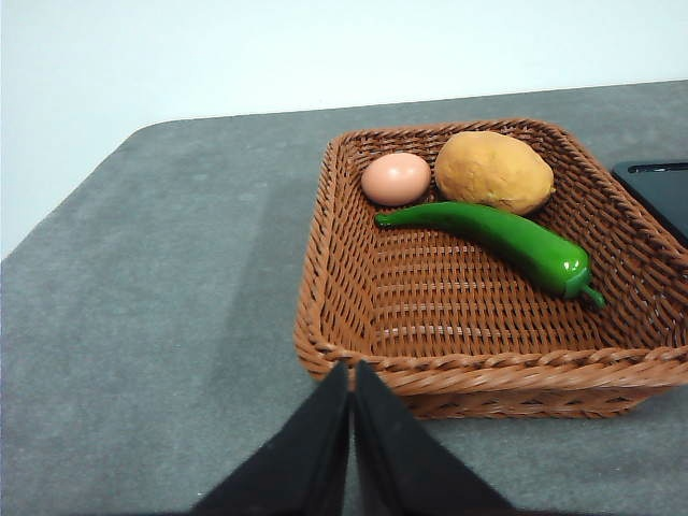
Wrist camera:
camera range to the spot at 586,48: 0.669 m
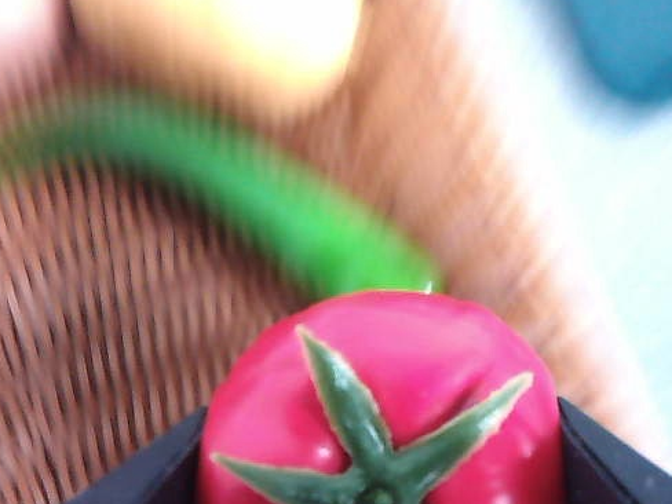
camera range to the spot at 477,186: 0.185 m
